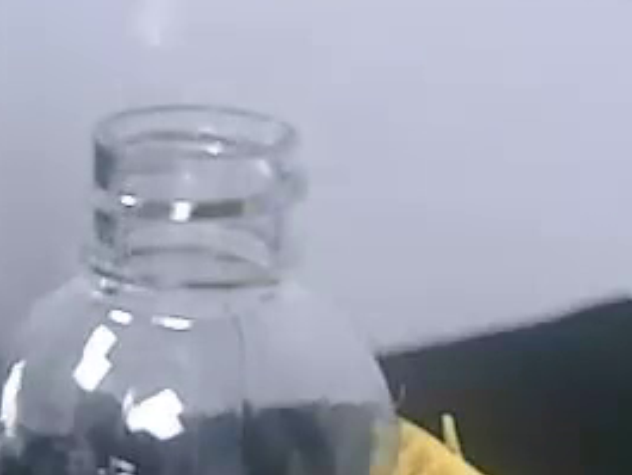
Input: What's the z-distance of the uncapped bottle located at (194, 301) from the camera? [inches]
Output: 3.9
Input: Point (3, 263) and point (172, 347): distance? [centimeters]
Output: 165.8
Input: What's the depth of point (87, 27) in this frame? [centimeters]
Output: 138.1
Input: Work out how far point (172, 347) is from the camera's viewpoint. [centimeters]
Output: 9.8
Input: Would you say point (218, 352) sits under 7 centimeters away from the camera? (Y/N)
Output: N.
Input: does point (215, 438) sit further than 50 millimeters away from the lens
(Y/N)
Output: Y.
